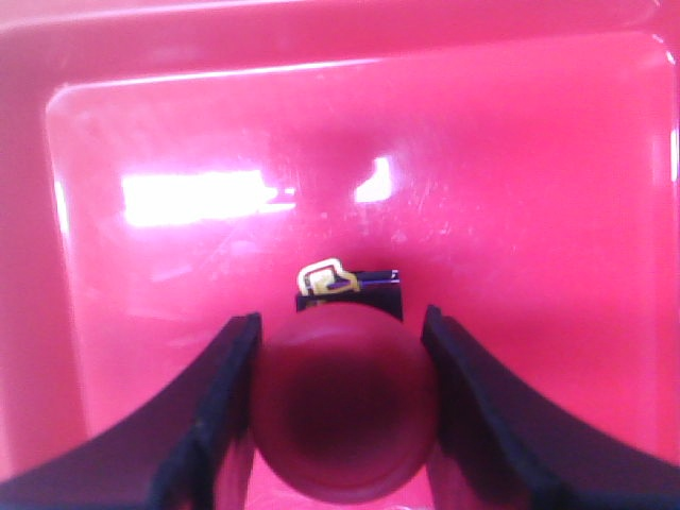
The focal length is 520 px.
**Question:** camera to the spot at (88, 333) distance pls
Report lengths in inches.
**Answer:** 7.3

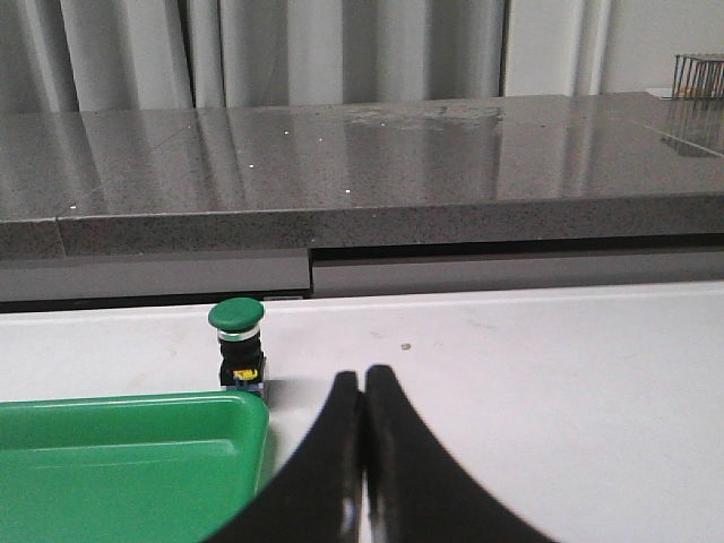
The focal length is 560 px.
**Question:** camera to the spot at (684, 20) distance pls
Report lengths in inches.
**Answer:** 41.3

